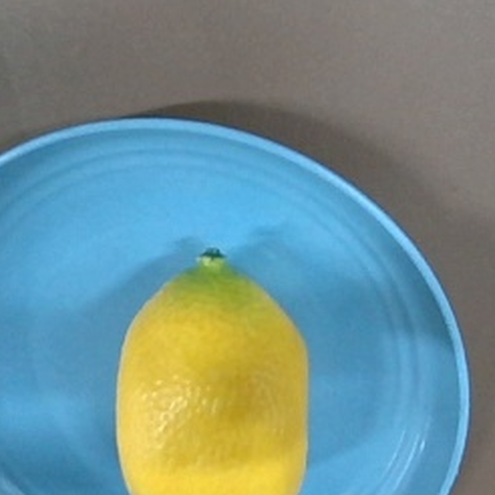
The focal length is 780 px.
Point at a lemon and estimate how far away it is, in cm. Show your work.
Location: (214, 371)
Edge pixels: (117, 394), (306, 394)
Size in pixels = 306 - 117 = 189 px
Real size ~ 5.6 cm
Depth = focal length * real size / size in pixels = 780 * 5.6 / 189 = 23.1 cm
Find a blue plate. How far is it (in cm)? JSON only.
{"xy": [21, 282], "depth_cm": 26.8}
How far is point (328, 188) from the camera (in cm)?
23.7
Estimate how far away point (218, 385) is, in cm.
21.9
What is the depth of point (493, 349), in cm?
27.2
